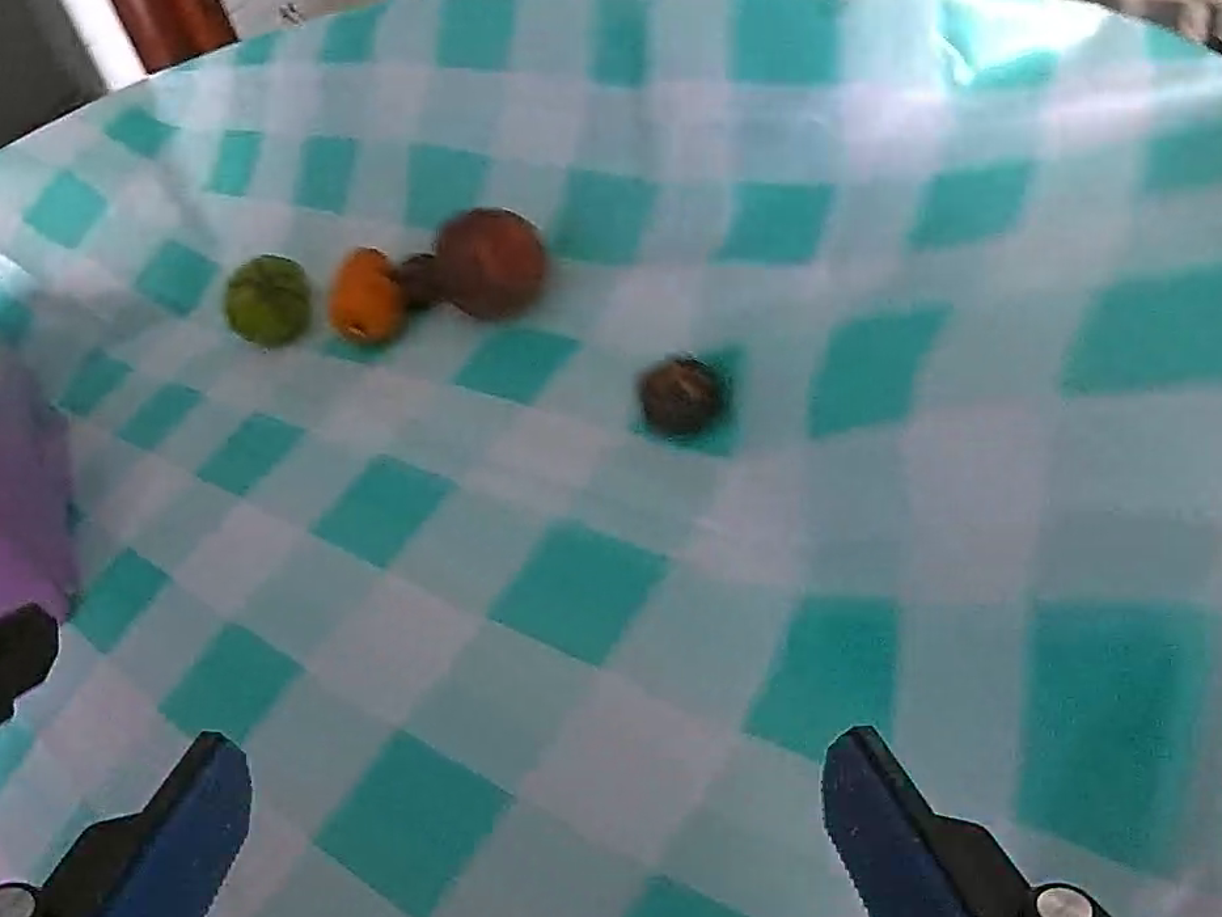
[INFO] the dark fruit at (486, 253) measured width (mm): 62
